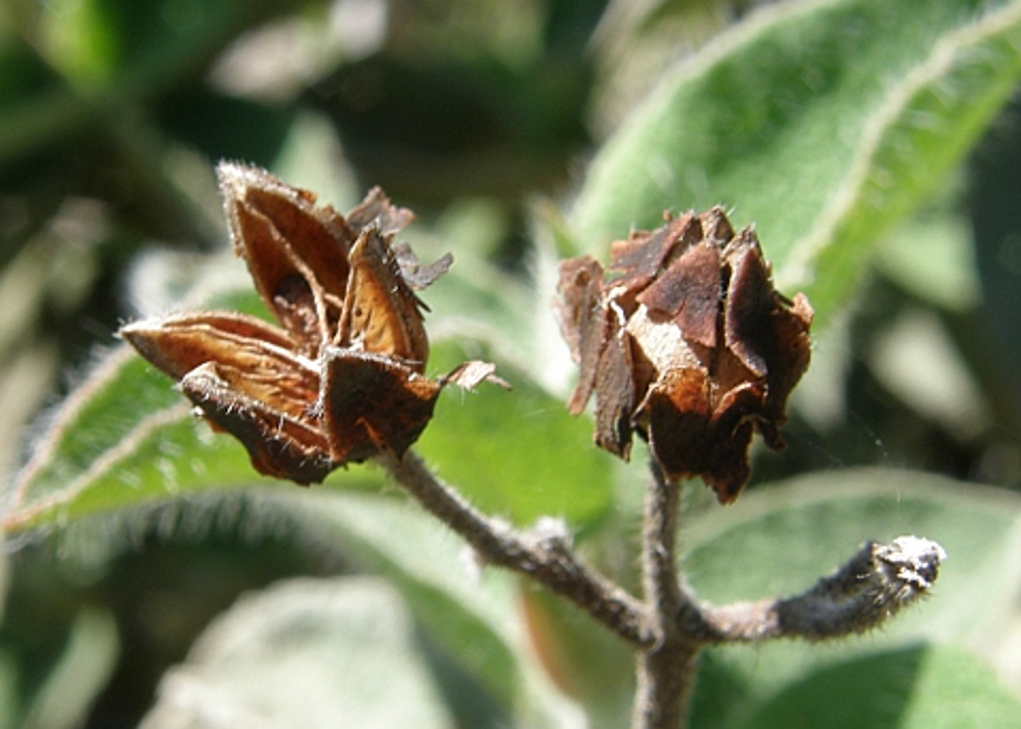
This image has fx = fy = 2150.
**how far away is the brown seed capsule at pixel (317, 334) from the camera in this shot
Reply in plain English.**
Roughly 6.9 centimetres.

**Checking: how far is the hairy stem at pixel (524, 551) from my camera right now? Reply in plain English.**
It's roughly 7.2 centimetres from the lens.

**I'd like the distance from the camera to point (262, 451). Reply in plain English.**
It's roughly 6.6 centimetres from the lens.

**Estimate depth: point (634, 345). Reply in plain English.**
About 6.6 centimetres.

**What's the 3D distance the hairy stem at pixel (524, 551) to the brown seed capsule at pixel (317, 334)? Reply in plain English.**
Looks like 1.0 centimetres.

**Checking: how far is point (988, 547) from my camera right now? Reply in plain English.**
9.7 centimetres or so.

